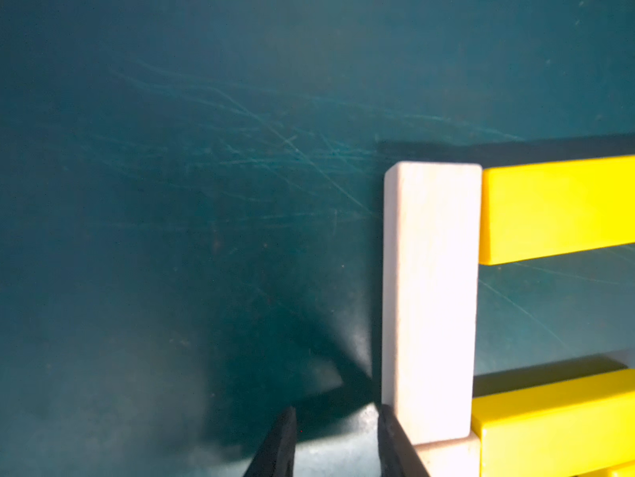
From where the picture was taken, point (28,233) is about 0.081 m away.
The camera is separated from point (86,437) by 0.088 m.
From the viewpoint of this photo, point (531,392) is 0.096 m away.
